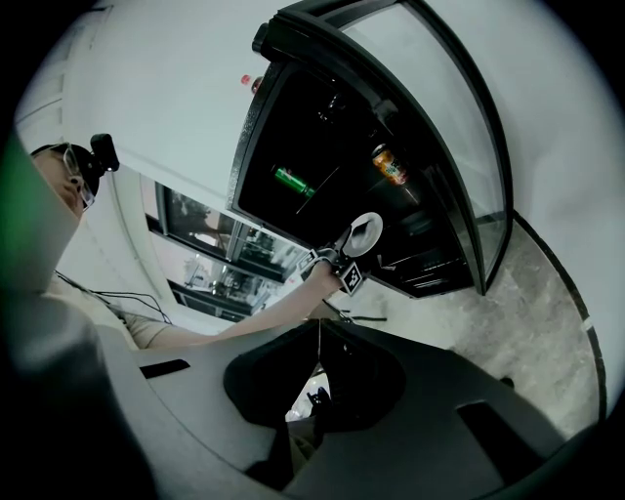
Query: Guess how far the point at [224, 194] is from the lens.
Result: 65.3 cm.
Query: Looking at this photo, what's the depth of the point at [291, 259]?
Result: 163.7 cm.
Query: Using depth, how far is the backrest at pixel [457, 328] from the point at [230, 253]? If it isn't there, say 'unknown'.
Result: unknown
